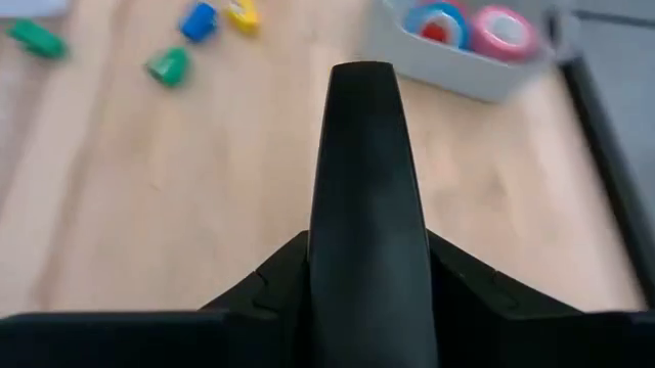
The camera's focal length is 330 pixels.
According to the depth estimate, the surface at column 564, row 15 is 13 inches from the camera.
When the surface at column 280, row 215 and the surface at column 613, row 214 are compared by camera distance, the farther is the surface at column 613, row 214.
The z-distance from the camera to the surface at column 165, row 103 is 12 inches.
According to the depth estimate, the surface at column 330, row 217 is 3 inches from the camera.
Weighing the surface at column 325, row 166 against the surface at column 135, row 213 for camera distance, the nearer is the surface at column 325, row 166.
